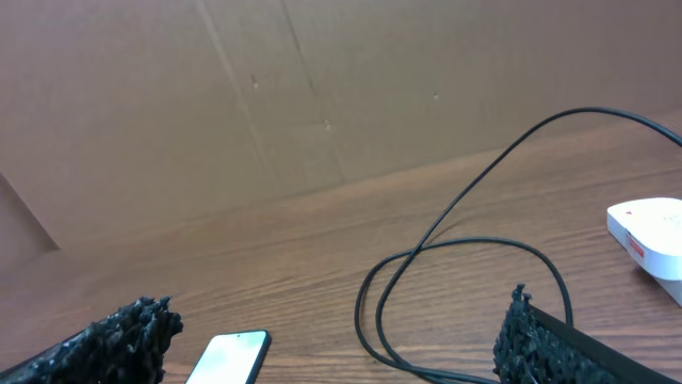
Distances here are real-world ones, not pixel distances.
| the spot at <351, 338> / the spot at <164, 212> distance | 62.0 centimeters. |
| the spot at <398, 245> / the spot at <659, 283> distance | 24.1 centimeters. |
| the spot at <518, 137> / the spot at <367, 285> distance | 37.2 centimeters. |
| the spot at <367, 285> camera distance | 38.6 centimeters. |
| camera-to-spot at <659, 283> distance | 26.5 centimeters. |
